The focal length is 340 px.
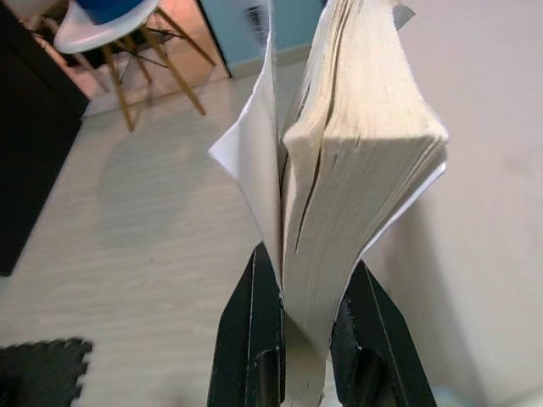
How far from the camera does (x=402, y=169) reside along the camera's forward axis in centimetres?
6.1

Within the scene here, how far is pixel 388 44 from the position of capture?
78 millimetres

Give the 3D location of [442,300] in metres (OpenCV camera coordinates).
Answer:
(0.165, 0.098, 0.335)

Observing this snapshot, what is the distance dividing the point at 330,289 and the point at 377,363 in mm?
16

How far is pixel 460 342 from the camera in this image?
0.31 meters

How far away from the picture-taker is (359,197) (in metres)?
0.06

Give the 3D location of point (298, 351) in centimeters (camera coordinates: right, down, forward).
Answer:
(0.6, 3.5, 8.0)

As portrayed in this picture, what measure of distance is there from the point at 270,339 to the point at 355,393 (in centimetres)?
2.3

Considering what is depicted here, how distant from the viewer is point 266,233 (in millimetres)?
65

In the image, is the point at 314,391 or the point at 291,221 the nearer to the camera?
the point at 291,221

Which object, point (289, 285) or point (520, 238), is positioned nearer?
point (289, 285)

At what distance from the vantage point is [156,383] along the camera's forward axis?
0.86 meters

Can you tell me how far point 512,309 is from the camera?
0.31 metres

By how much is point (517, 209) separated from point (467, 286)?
103mm

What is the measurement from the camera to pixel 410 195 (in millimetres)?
62

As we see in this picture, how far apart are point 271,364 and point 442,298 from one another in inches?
12.80

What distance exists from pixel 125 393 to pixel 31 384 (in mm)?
318

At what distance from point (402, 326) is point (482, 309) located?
30.9cm

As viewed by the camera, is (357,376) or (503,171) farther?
(503,171)

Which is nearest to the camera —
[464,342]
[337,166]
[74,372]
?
[337,166]

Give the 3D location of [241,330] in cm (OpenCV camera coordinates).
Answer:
(-0.6, 2.5, 6.7)

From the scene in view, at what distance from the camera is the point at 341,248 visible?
0.210 feet

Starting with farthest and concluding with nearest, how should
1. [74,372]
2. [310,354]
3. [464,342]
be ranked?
1. [74,372]
2. [464,342]
3. [310,354]
